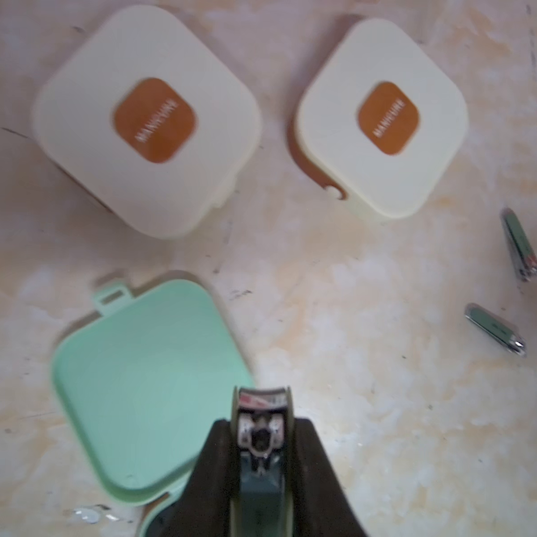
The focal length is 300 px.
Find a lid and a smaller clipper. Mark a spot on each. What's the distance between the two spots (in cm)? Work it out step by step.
Lid: at (146, 118), depth ≈ 16.9 cm
Smaller clipper: at (495, 327), depth ≈ 24.2 cm
Offset across the image ≈ 28.2 cm
Depth offset = 24.2 - 16.9 = 7.3 cm
Straight-line distance = √(offset across the image² + depth offset²) = √(28.2² + 7.3²) = 29.1 cm
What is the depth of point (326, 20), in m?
0.22
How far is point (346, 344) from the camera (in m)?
0.22
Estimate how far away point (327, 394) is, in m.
0.22
